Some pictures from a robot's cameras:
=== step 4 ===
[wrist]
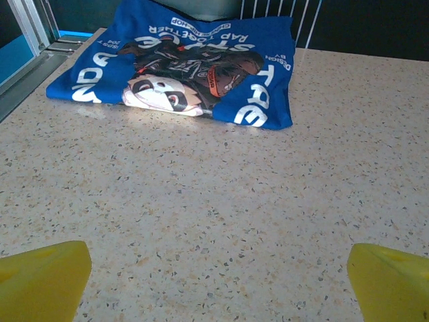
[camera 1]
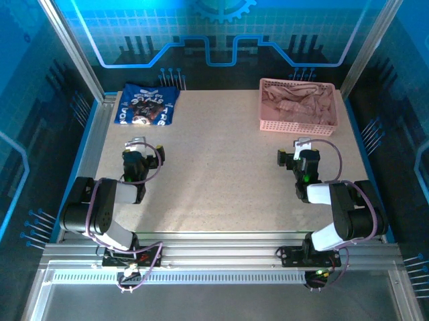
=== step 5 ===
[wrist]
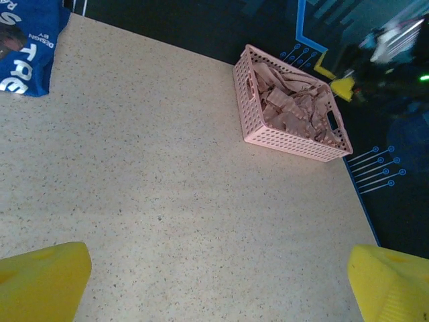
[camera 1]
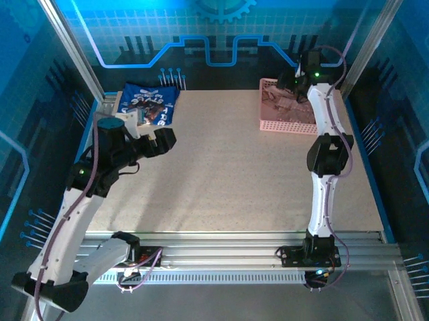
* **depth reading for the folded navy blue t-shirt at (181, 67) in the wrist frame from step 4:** 11.6 inches.
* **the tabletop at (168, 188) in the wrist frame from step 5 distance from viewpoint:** 18.1 inches.
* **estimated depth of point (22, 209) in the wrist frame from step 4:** 7.5 inches.
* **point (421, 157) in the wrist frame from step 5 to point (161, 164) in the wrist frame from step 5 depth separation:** 8.5 inches.
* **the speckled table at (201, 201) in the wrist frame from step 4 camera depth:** 8.1 inches.
